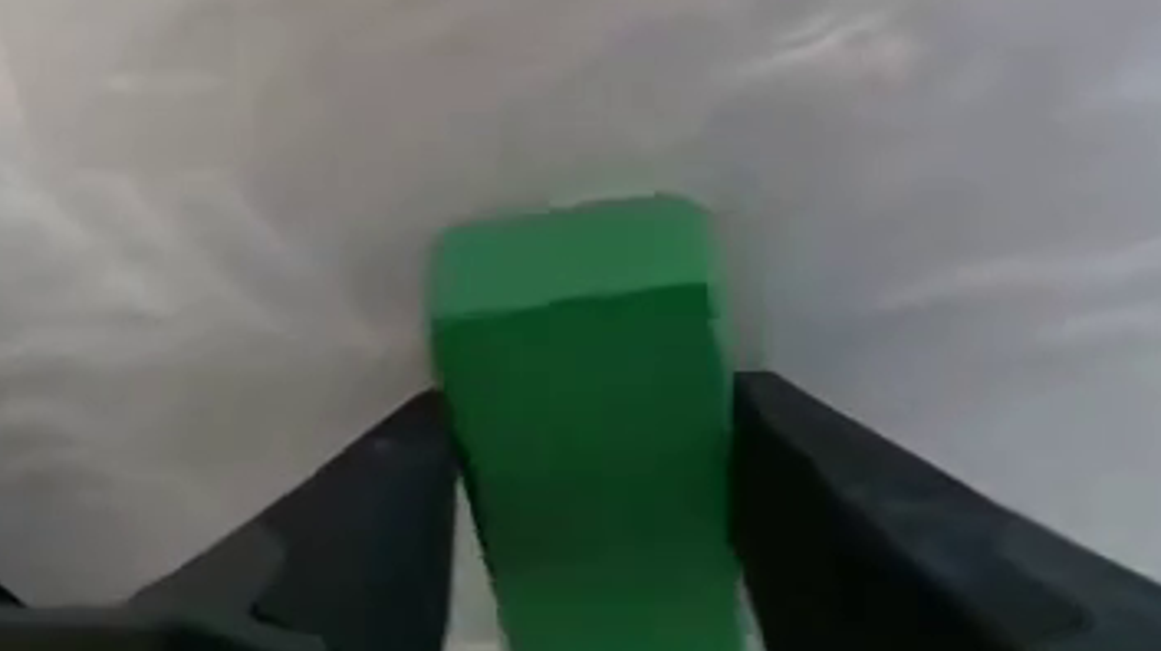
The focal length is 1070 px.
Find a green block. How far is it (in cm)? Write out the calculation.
Position in the image: (570, 290)
Endpoints: (482, 534), (724, 502)
Apparent span = √((724 - 482)² + (534 - 502)²) = 244 px
True span ≈ 2.2 cm
Distance = focal length · true span / apparent span = 1070 · 2.2 / 244 = 9.6 cm
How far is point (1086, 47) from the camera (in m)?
0.086
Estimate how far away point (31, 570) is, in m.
0.124
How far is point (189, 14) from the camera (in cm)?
8.9
